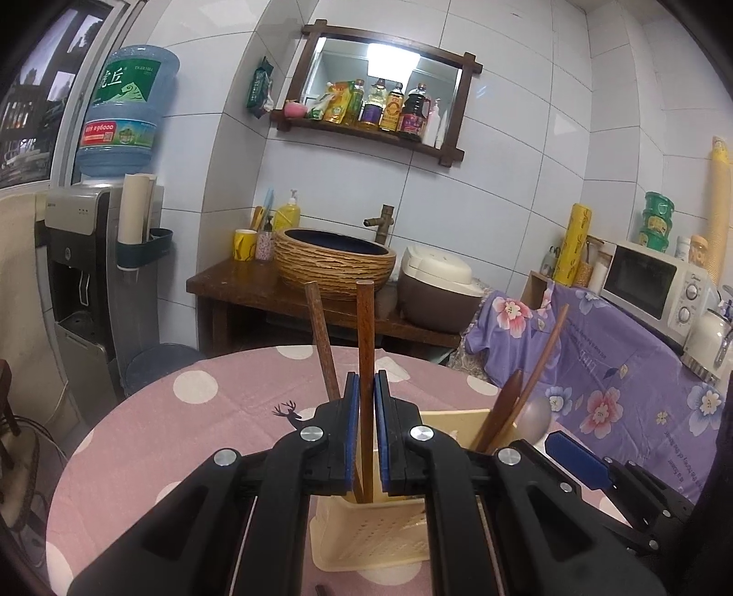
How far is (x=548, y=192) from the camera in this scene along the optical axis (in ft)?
3.41

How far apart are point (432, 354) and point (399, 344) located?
0.10m

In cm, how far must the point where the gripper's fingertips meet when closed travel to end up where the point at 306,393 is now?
29.3

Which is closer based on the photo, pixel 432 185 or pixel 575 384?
pixel 575 384

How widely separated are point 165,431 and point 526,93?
162.2cm

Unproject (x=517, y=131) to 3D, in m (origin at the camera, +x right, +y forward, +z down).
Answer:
(0.671, 0.939, -0.786)

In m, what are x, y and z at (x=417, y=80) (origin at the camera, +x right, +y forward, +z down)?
(0.206, 0.874, -0.942)

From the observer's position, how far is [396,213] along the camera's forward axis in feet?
3.54

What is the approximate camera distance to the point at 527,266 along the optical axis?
3.838 ft

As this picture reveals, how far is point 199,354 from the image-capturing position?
0.79m

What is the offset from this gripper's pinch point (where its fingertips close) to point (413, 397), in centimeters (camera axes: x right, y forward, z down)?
(7.7, 31.2, 11.3)

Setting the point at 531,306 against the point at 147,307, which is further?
the point at 531,306

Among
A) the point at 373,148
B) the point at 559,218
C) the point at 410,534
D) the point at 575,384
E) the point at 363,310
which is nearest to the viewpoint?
the point at 363,310

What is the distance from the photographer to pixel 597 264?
85.5 cm

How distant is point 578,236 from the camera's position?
897 mm

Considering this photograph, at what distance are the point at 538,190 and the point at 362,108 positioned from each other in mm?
852

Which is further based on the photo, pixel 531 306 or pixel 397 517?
pixel 531 306

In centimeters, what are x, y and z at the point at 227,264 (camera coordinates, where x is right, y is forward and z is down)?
(-47.7, 86.8, -14.8)

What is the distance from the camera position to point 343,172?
1014mm

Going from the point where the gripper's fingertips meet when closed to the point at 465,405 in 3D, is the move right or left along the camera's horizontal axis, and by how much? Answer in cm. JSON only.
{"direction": "right", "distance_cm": 17.2}

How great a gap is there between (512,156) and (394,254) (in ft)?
2.52

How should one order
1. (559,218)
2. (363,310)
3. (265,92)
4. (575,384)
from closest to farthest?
(363,310), (265,92), (575,384), (559,218)

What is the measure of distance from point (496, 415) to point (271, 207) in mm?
1096

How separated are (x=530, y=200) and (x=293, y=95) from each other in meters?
1.11

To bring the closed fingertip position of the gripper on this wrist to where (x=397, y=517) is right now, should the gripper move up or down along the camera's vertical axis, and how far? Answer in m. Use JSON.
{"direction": "down", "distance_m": 0.077}

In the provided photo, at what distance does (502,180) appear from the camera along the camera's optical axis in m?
1.03

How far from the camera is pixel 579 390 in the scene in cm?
70.4
